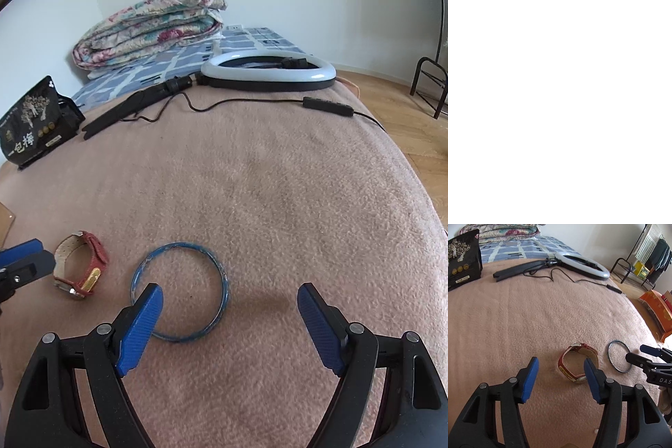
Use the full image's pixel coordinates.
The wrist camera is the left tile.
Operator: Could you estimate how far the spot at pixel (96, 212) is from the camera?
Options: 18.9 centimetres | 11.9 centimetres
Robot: 18.9 centimetres
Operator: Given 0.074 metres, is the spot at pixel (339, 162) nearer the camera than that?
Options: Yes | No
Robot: No
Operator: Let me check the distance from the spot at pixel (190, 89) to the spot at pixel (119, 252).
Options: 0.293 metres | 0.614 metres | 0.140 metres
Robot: 0.293 metres
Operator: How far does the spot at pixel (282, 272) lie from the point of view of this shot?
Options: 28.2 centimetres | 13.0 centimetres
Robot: 13.0 centimetres
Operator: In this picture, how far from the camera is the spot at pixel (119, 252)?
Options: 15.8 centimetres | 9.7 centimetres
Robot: 15.8 centimetres
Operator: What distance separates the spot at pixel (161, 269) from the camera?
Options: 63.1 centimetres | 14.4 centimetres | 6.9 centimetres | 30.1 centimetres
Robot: 14.4 centimetres
